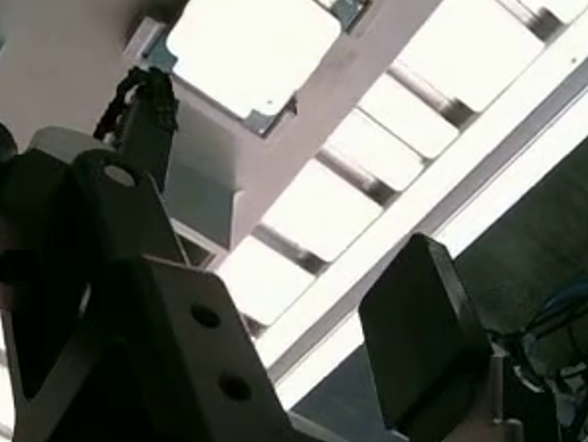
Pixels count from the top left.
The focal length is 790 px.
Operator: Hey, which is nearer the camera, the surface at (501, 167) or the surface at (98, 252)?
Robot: the surface at (98, 252)
